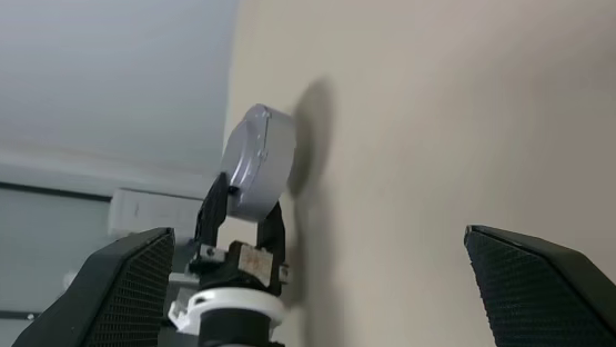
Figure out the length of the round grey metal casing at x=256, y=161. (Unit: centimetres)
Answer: About 8.6 centimetres.
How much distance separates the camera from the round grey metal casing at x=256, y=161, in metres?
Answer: About 0.314 metres.
